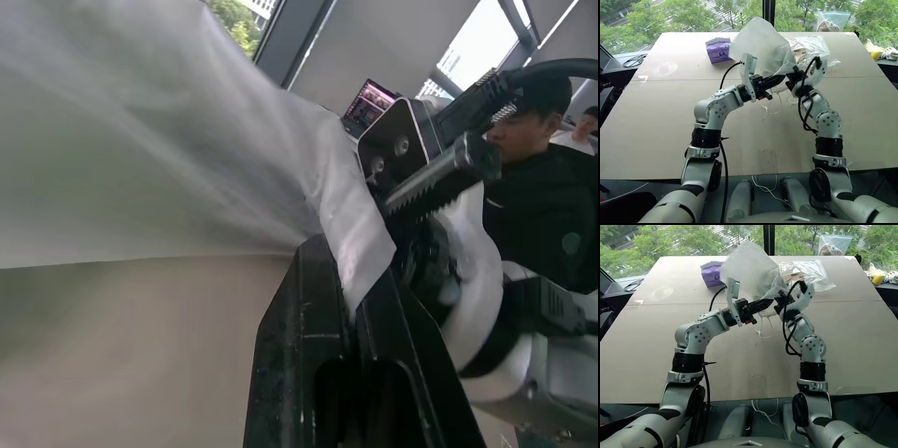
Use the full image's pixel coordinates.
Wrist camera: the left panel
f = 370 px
Can you tell how far the surface at <73, 358> is from the camera?
A: 8.6 cm
B: 15.3 cm
Answer: B
Roughly how far is the surface at <476, 379> from the surface at <254, 192> in the actual scene?
A: 11.5 cm
B: 2.7 cm
C: 5.6 cm
D: 23.5 cm
Answer: A
Estimate the real-world distance between the surface at <73, 358> and the surface at <444, 375>.
A: 8.1 cm
B: 15.5 cm
Answer: B
So how far away from us is the surface at <274, 228> in this picture?
A: 10.0 cm
B: 4.9 cm
Answer: A
